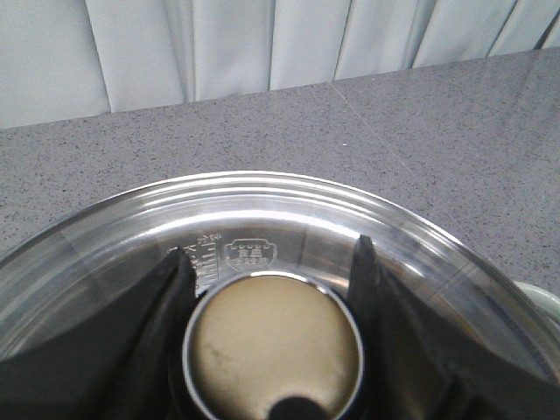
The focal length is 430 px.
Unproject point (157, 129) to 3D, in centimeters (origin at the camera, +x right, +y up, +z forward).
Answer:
(-13.4, 6.7, 46.7)

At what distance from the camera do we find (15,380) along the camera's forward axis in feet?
0.204

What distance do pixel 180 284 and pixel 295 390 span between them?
36 millimetres

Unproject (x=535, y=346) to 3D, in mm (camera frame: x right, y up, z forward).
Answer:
(97, -59, 164)

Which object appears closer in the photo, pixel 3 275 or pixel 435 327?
pixel 435 327

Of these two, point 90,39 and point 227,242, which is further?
point 90,39

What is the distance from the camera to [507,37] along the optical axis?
2.114 ft

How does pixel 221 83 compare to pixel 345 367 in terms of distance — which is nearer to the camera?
pixel 345 367

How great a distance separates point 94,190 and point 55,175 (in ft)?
0.143

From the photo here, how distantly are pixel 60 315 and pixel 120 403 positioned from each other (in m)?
0.110

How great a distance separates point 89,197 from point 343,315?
13.51 inches

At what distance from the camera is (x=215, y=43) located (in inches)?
18.56

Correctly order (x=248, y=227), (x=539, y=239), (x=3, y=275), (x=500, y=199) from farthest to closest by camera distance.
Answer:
(x=500, y=199), (x=539, y=239), (x=248, y=227), (x=3, y=275)

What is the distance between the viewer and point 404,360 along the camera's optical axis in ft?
0.276

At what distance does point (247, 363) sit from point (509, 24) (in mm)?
693

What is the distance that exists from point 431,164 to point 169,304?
0.416m

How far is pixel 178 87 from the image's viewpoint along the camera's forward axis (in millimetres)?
490

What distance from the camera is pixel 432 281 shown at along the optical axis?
0.189 meters

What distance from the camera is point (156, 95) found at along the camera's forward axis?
0.485m

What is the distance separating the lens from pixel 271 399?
84 mm

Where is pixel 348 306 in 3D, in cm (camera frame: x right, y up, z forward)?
(1.6, -2.8, 10.4)

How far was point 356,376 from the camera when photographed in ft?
0.295

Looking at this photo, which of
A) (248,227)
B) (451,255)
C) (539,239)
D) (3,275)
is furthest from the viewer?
(539,239)
